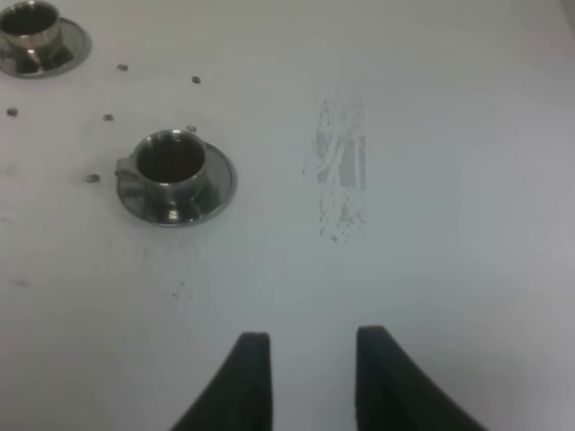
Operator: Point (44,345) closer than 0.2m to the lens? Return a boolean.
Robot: false
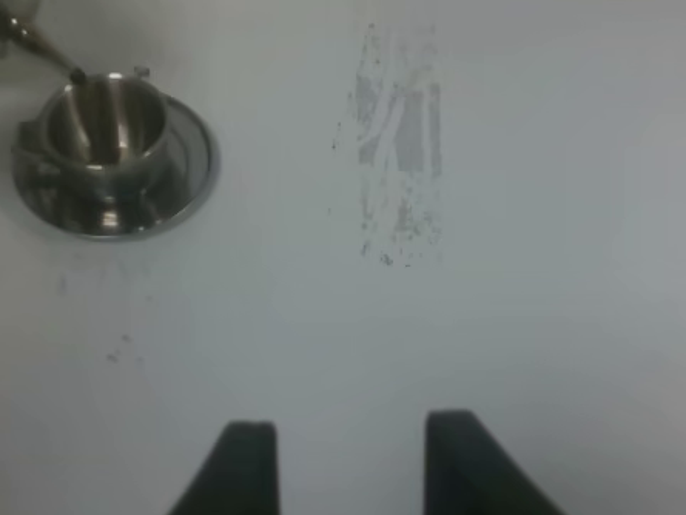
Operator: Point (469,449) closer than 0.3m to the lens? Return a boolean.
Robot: true
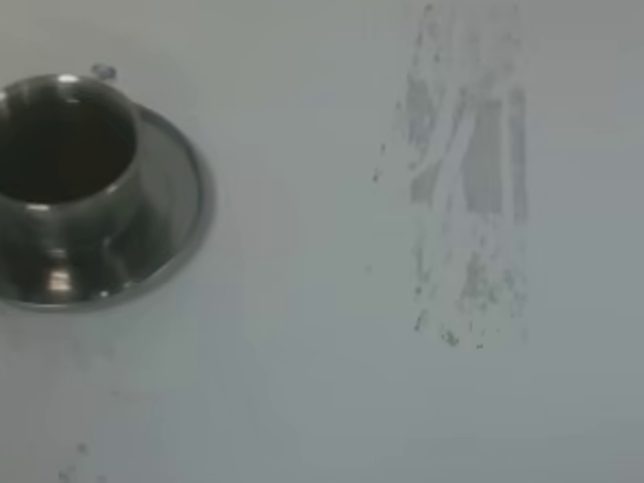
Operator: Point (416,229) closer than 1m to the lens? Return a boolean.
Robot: true
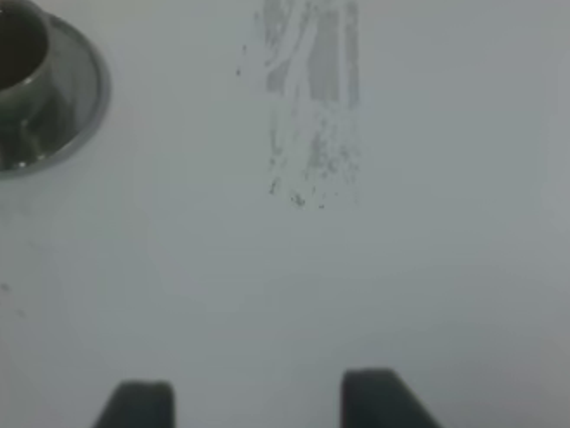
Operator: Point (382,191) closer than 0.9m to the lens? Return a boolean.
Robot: true
